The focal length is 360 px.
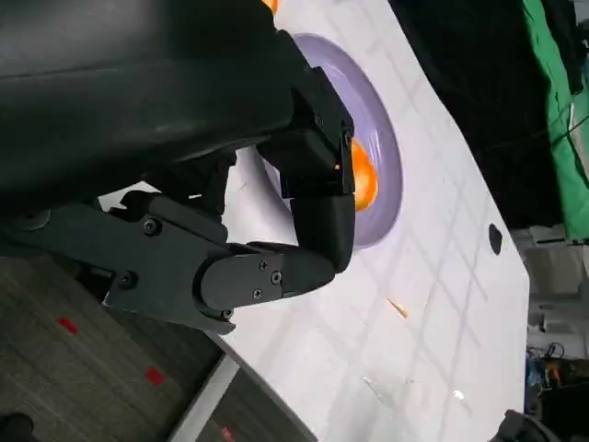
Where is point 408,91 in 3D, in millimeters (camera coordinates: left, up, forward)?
(-155, 188, 516)

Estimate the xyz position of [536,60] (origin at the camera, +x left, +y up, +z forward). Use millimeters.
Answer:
(-550, 378, 832)

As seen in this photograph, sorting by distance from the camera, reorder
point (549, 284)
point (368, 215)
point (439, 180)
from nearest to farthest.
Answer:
point (368, 215), point (439, 180), point (549, 284)

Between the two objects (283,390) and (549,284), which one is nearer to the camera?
(283,390)

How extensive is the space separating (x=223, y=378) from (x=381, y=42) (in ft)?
2.972

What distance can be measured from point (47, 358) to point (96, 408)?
15.9cm

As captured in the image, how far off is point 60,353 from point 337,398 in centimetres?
74.0

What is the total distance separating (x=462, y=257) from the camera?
549mm

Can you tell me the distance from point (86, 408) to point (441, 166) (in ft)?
2.918

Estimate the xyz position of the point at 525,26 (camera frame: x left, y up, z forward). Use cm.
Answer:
(-50.8, 44.4, 80.7)

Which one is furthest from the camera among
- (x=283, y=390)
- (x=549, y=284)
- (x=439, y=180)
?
(x=549, y=284)

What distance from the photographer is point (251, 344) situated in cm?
25.7

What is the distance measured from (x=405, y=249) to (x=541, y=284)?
5.516 ft

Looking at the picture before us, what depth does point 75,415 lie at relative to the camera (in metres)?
0.781

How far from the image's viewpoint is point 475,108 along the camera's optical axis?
90.7 centimetres

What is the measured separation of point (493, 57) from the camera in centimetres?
83.3

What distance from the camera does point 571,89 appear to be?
1087 millimetres

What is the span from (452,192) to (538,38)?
580 millimetres

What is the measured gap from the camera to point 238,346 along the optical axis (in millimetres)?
249

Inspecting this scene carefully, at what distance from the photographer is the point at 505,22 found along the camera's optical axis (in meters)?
0.802

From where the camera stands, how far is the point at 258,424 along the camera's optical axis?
42.38 inches

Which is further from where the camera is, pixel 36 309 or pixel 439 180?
pixel 36 309
